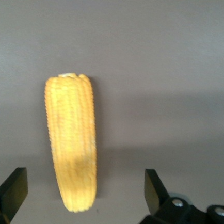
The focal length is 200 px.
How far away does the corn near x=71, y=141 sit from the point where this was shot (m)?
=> Approx. 0.20 m
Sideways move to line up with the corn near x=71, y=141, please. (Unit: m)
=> Left 0.02 m
